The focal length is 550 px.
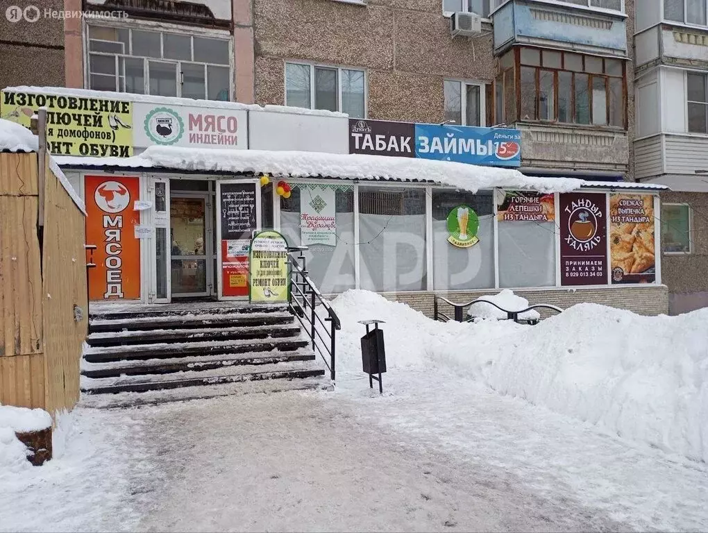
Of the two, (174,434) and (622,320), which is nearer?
(174,434)

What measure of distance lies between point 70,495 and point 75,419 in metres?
2.01

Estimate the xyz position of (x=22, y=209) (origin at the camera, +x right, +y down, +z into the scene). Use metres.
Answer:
(-2.81, -0.49, 4.65)

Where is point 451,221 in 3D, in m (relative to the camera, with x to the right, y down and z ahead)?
(2.33, -1.07, 13.12)

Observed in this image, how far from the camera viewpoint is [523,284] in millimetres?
13812

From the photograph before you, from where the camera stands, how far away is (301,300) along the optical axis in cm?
1092

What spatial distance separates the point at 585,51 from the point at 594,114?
1805mm

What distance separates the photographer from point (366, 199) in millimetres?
12492

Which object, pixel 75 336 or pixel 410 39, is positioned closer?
pixel 75 336

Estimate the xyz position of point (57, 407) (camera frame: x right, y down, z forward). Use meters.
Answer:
(-2.73, 1.30, 5.04)

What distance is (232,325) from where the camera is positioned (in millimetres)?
8742

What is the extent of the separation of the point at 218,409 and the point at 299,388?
3.94 ft

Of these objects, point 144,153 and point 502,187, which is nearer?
point 144,153

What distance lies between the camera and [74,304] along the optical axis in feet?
21.5

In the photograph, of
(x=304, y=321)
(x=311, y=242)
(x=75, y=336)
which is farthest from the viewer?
(x=311, y=242)

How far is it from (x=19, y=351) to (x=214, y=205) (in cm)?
828

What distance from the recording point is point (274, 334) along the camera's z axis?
8578 millimetres

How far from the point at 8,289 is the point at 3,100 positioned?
782 centimetres

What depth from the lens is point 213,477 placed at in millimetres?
4402

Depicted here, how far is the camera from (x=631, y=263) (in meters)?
14.7

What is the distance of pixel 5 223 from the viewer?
15.1 feet

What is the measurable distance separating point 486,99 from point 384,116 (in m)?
3.39

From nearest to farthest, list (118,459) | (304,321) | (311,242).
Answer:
(118,459)
(304,321)
(311,242)
